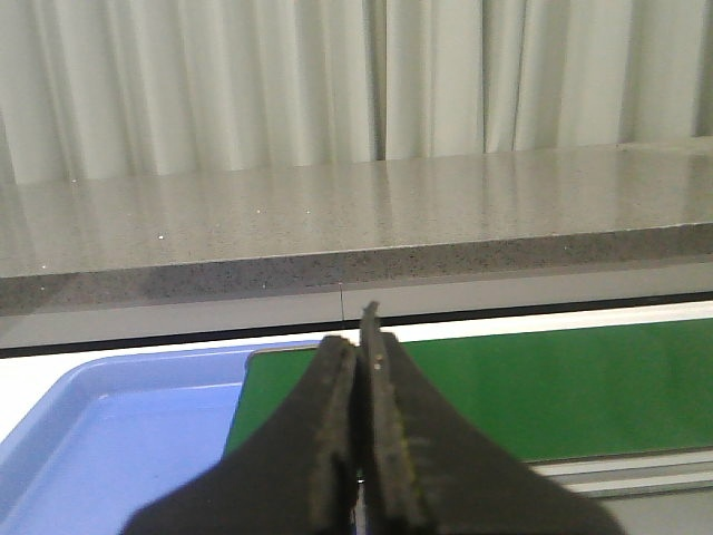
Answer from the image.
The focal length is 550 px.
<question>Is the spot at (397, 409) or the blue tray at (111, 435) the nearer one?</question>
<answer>spot at (397, 409)</answer>
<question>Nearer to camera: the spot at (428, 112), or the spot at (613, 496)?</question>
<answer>spot at (613, 496)</answer>
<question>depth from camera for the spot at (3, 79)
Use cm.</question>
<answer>101.2</answer>
